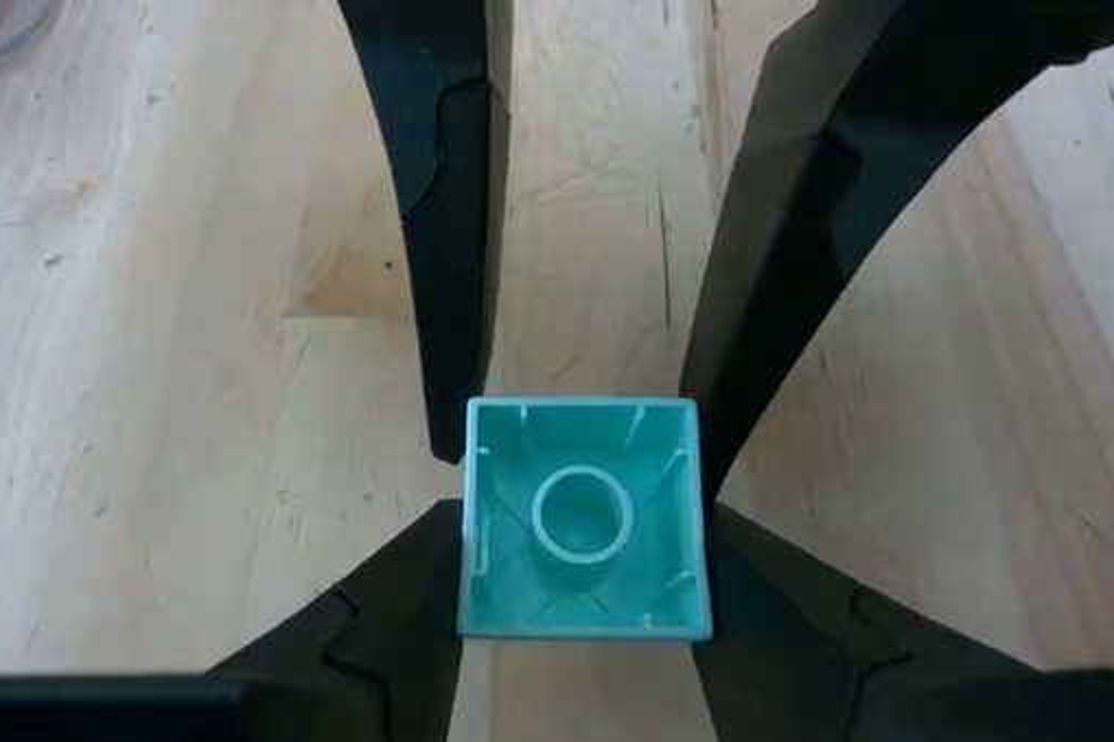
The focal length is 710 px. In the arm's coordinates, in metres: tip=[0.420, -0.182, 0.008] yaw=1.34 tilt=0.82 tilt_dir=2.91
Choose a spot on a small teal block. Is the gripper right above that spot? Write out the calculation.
Small teal block: pixel (585, 522)
Where the gripper would land: (575, 524)
Offset right in the picture ≈ 0.001 m
Offset up in the picture ≈ -0.003 m
Picture right, in the arm's axes = (cos(yaw), sin(yaw)) = (cos(1.34), sin(1.34)) = (0.229, 0.973)
Picture up, in the arm's axes = (-sin(yaw), cos(yaw)) = (-0.973, 0.229)
Move = offset right × picture right + offset up × picture up = 0.001 × (0.229, 0.973) + (-0.003) × (-0.973, 0.229) = (0.003, 0.000) m
Target = tip + move = (0.420, -0.182) + (0.003, 0.000) = (0.423, -0.182) m
Distance to move = √(0.003² + 0.000²) = 0.003 m
Lined up (within 0.02 m)? 0.003 < 0.02, so yes
